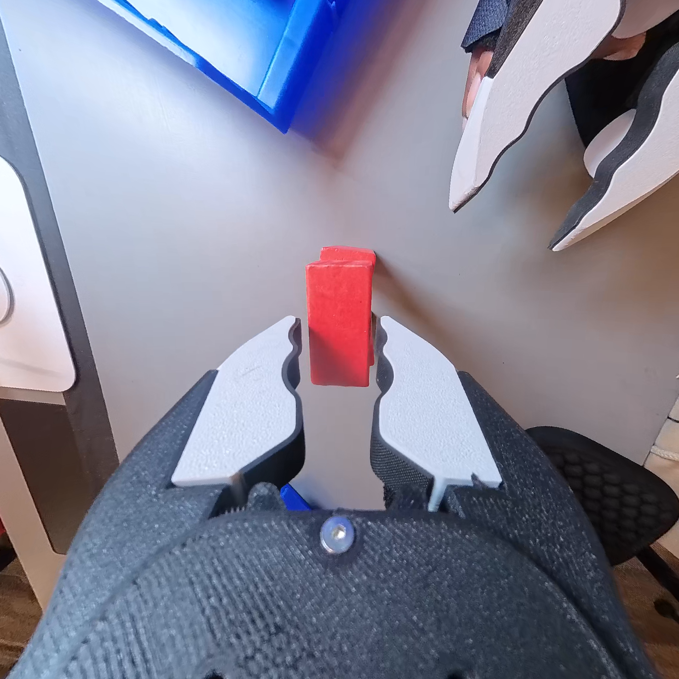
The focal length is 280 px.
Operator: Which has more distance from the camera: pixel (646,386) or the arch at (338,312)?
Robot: Pixel (646,386).
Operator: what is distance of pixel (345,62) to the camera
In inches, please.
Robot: 7.8 in.
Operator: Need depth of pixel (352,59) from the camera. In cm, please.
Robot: 19.8 cm.
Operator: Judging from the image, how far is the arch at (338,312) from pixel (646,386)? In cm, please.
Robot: 30.4 cm.
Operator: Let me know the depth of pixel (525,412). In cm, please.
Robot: 27.3 cm.
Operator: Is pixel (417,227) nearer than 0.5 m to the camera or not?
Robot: Yes.
